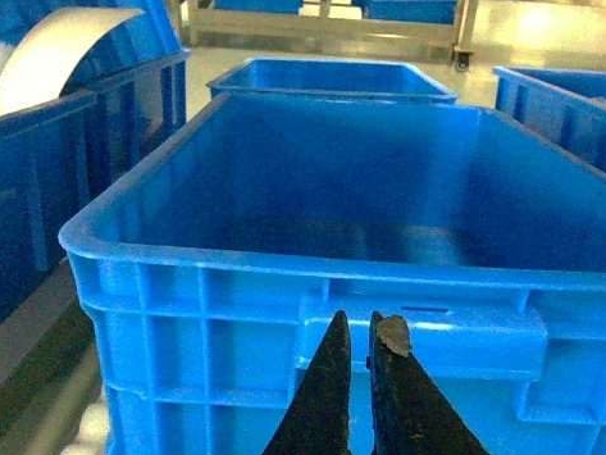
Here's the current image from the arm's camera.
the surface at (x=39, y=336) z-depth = 390 millimeters
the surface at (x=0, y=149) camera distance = 421 millimeters
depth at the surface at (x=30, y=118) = 451 millimeters
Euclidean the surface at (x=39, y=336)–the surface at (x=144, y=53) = 525 millimeters
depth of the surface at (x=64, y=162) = 537 millimeters
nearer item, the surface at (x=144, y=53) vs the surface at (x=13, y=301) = The surface at (x=13, y=301)
